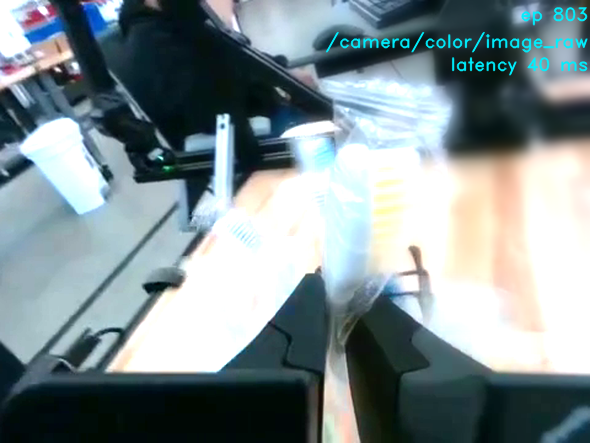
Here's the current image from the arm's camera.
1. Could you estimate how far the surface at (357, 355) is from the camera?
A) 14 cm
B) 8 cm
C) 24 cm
B
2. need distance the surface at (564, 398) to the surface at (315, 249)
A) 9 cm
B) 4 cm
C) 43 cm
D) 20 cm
C
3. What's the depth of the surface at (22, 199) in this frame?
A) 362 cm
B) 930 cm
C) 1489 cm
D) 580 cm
A
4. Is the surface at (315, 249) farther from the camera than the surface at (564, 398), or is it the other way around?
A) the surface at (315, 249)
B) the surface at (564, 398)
A
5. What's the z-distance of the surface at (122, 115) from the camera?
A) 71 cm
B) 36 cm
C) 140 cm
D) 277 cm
A
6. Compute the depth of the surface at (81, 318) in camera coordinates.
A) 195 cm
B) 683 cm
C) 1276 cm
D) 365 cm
A
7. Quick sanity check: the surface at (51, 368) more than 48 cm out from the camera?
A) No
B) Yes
A
